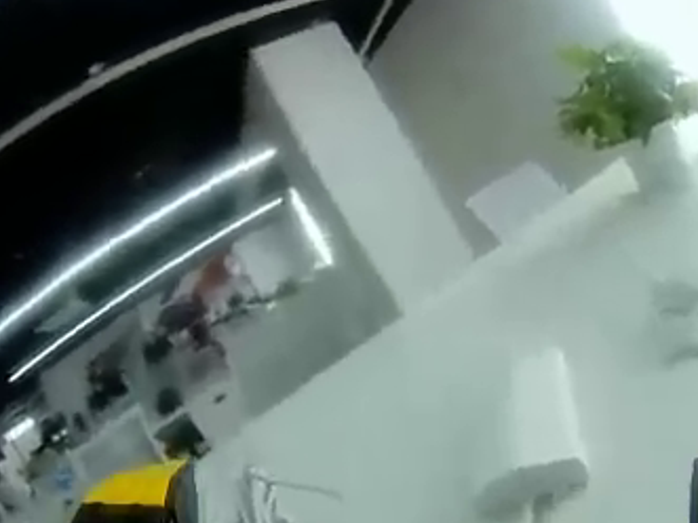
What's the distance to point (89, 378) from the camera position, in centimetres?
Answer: about 404.0 centimetres
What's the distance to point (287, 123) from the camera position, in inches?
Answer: about 111.0 inches
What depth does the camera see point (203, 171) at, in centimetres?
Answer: about 421.5 centimetres
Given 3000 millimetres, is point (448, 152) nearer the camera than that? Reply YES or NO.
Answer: NO
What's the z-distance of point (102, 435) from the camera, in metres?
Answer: about 1.521 metres
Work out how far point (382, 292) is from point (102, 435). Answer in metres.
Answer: about 1.973 metres
